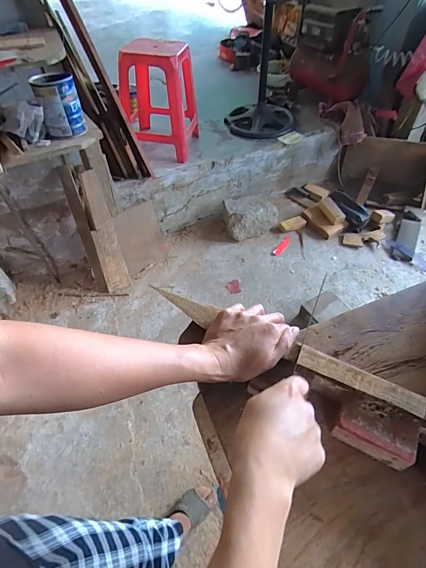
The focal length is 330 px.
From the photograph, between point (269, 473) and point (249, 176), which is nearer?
point (269, 473)

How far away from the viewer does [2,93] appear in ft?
3.597

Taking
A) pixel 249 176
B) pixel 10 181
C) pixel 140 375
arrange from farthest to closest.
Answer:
pixel 249 176, pixel 10 181, pixel 140 375

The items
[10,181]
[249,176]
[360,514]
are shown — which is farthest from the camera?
[249,176]

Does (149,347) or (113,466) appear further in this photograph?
(113,466)

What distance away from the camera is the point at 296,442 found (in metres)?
0.300

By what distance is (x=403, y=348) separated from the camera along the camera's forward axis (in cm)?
47.8

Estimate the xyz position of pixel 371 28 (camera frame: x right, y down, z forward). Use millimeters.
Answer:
(826, -1330, 1720)

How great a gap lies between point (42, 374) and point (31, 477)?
1.140 metres

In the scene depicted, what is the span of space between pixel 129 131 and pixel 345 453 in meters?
1.365

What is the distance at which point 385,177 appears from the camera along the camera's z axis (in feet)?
6.523

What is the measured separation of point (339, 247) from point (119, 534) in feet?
5.213

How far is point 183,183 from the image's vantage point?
1.704m

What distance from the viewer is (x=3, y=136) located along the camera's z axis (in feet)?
3.403

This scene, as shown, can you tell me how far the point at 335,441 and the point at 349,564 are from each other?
0.372 feet

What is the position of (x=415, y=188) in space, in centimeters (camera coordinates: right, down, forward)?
(117.9, -55.4, 192.0)

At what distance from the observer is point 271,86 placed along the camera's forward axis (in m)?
2.193

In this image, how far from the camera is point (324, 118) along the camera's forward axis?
2.006 m

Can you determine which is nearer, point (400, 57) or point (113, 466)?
point (113, 466)

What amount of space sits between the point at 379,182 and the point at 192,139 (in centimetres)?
115.2

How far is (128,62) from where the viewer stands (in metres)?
1.429

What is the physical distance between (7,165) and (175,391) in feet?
3.155

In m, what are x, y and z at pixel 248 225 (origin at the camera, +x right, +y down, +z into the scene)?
(0.190, -0.309, 1.758)
